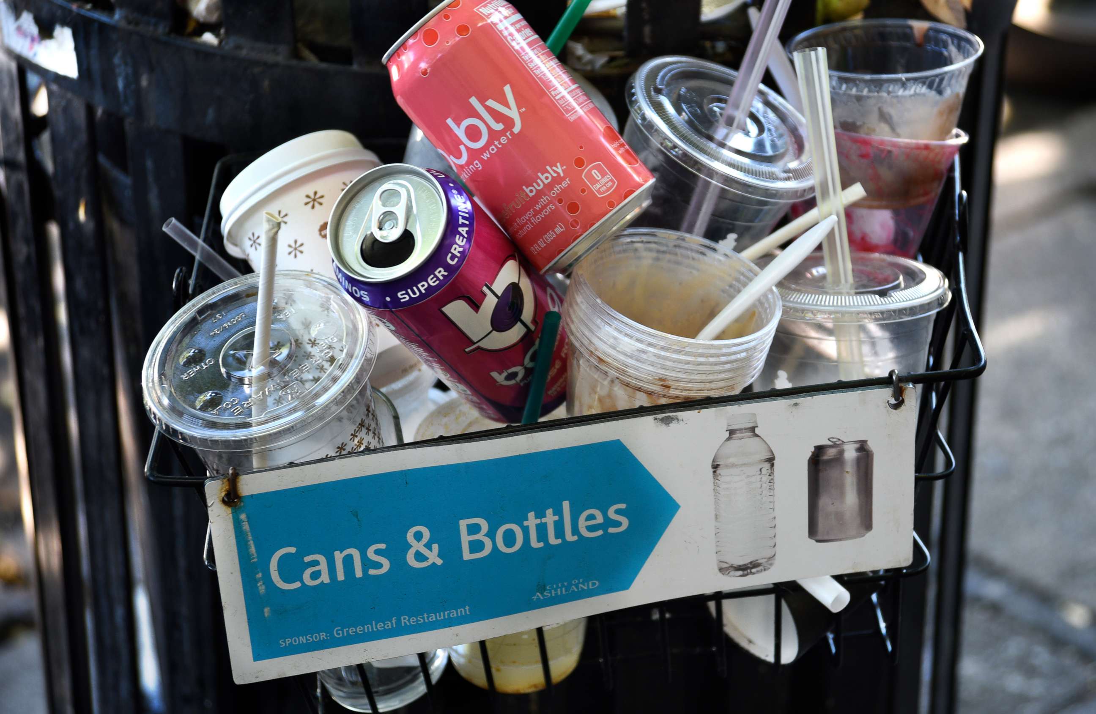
How far off is the spot at pixel (414, 482) from whoever took this picture? Give it in inches. Answer in a sentence. Its depth is about 24.5 inches.
What's the distance from my viewpoint to the clear plastic cup seen at (289, 387)? Give it in inches. Answer in a sentence. The clear plastic cup seen at (289, 387) sits about 25.3 inches away.
Guess how far the white plastic straw seen at (826, 161) is from the lens. Give it in inches. Tell me briefly. Around 26.7 inches.
Please verify whether the lens is less than 20 inches from the spot at pixel (226, 5). Write 1 for yes and 0 for no. 0
In terms of distance to the camera, which is greater: the spot at pixel (918, 169) or the spot at pixel (579, 511)? Answer in a sentence. The spot at pixel (918, 169) sits farther back.
